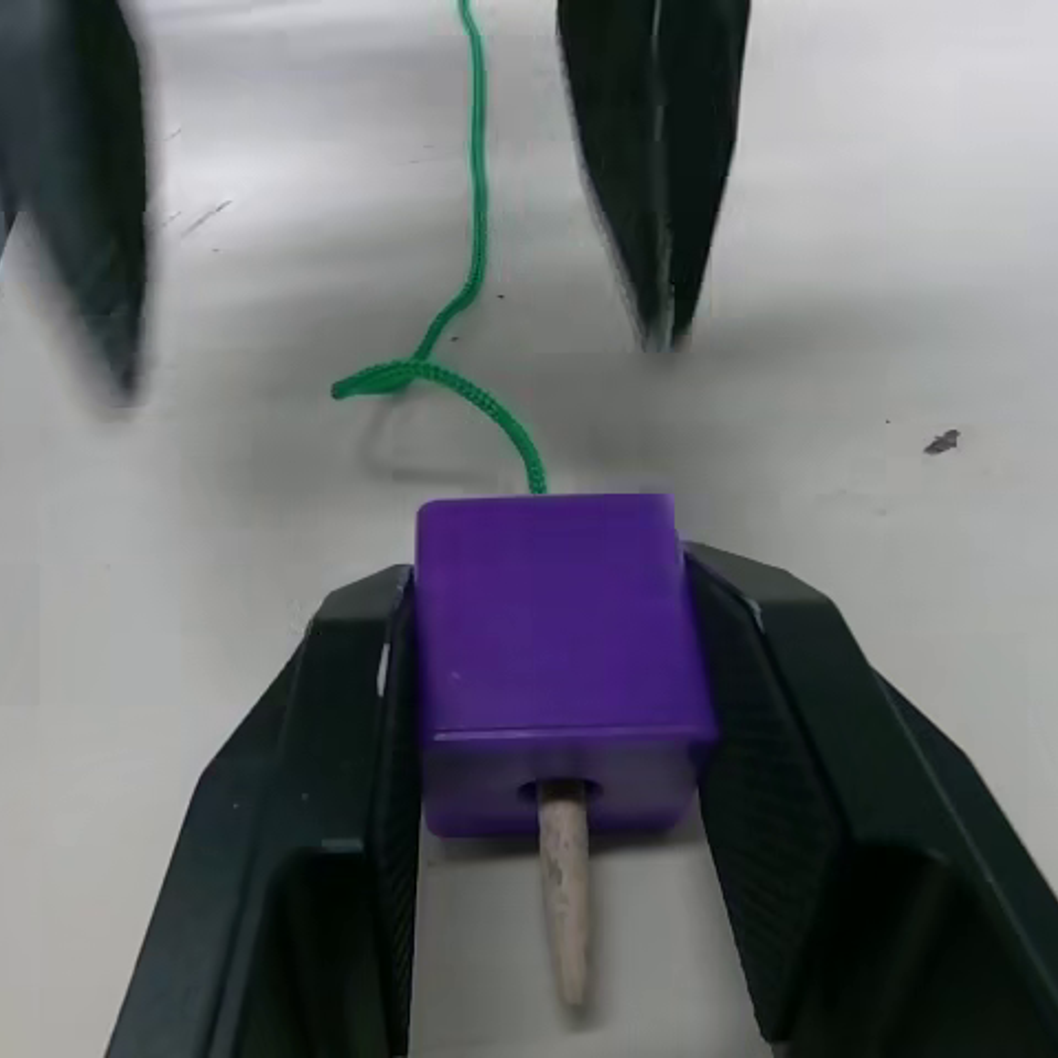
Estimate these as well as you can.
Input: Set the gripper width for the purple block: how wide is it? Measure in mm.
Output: 27 mm
